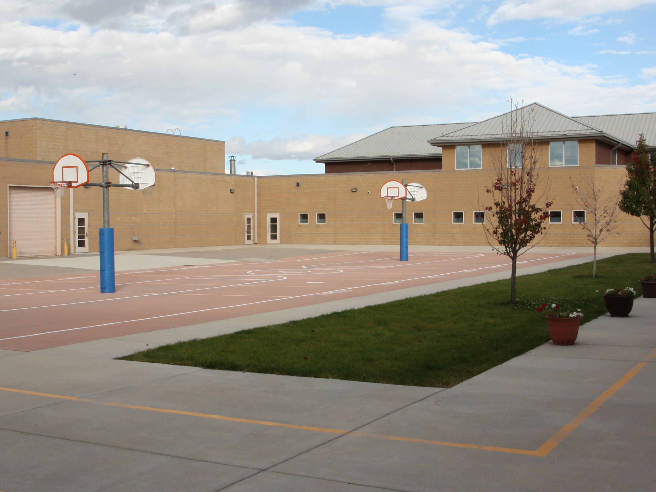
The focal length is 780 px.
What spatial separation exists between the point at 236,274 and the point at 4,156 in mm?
27704

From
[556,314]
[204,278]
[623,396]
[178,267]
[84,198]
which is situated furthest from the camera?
[84,198]

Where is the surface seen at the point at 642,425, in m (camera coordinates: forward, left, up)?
(7.34, -2.95, -1.69)

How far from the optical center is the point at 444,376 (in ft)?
32.0

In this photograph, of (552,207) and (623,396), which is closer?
(623,396)

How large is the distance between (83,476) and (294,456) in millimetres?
1682

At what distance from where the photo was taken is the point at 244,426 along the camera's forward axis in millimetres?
7427

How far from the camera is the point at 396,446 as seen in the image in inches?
265

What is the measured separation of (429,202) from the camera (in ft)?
175

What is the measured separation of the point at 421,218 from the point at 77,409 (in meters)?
46.6

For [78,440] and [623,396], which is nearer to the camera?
[78,440]

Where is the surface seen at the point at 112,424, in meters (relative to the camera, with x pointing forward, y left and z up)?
(7.56, 2.10, -1.74)

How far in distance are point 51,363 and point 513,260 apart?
11.7 m

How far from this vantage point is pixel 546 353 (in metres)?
11.5

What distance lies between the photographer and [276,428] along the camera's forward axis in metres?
7.35

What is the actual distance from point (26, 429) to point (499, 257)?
32278mm

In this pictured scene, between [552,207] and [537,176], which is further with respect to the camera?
[552,207]

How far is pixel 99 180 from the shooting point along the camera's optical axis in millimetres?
43575

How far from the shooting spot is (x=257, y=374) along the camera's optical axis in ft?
32.8

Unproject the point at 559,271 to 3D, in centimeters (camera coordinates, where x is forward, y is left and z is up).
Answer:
(2854, -845, -94)

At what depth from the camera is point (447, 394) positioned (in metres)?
8.71

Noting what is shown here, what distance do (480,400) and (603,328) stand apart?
6.63m

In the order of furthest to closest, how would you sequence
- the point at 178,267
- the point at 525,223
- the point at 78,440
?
1. the point at 178,267
2. the point at 525,223
3. the point at 78,440
